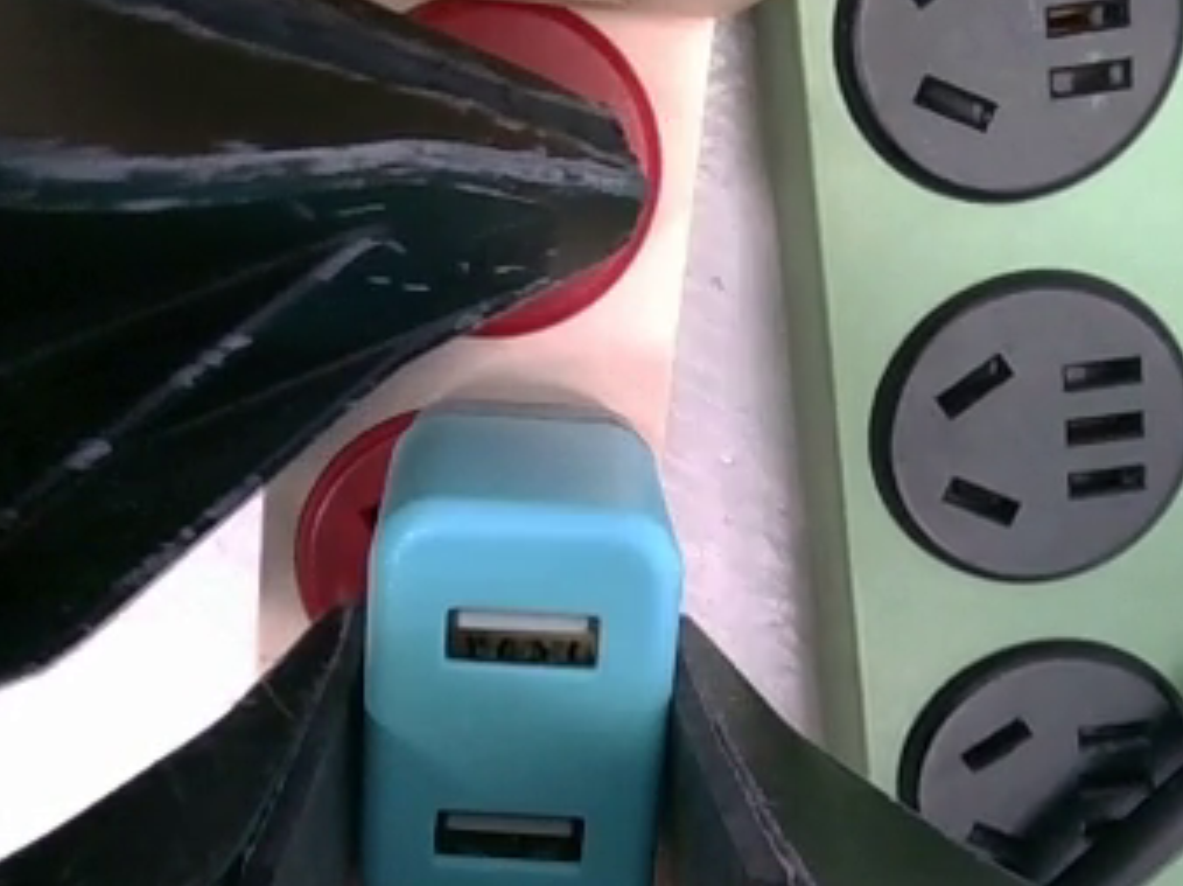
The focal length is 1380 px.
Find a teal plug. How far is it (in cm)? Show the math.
Location: (523, 607)
Edge pixels: (364, 667), (668, 682)
Apparent size = sqrt((668 - 364)^2 + (682 - 667)^2) = 304 px
True size ≈ 2.6 cm
Depth = focal length * true size / apparent size = 1380 * 2.6 / 304 = 11.8 cm
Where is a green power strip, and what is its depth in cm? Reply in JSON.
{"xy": [1013, 457], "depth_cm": 16.1}
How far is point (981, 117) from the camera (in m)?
0.15
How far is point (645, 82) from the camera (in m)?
0.14
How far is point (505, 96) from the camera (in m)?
0.12
